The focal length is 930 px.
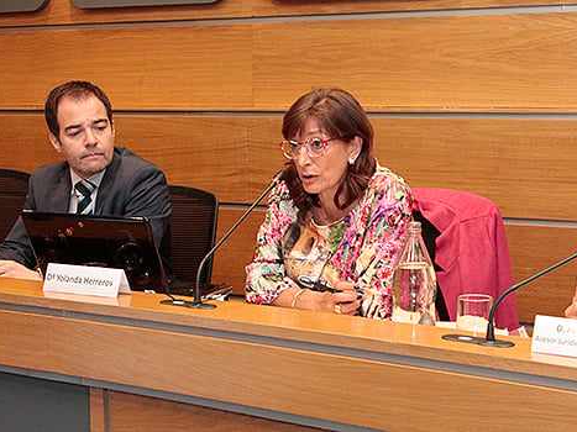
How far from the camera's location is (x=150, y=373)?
75.3 inches

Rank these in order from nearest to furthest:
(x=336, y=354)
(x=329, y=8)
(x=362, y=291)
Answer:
(x=336, y=354) → (x=362, y=291) → (x=329, y=8)

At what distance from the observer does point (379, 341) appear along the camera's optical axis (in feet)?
5.48

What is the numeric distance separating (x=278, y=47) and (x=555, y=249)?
1.25 meters

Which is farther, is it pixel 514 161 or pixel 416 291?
pixel 514 161

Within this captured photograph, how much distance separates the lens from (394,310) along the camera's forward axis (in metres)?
1.94

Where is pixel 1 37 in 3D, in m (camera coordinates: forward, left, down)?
(4.02, 1.22, -0.76)

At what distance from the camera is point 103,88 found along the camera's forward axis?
3.85 m

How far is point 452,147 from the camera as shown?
3.21 meters

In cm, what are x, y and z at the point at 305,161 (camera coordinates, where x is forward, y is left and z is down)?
(245, -5, -14)

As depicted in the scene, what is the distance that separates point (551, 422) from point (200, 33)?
98.2 inches

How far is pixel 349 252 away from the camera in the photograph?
2.46 metres

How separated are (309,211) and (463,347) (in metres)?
1.04

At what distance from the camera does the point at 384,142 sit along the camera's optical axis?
3.33 metres

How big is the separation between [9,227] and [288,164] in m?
1.14

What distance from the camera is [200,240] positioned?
2806 mm

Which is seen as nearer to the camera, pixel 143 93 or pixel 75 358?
pixel 75 358

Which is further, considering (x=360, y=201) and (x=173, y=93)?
(x=173, y=93)

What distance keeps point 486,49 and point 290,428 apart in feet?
5.85

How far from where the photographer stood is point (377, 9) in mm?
3298

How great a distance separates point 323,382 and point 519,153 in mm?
1650

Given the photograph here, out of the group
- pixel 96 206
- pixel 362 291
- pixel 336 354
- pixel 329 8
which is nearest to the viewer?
pixel 336 354

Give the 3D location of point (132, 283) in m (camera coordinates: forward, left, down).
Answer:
(2.23, 0.37, 0.16)
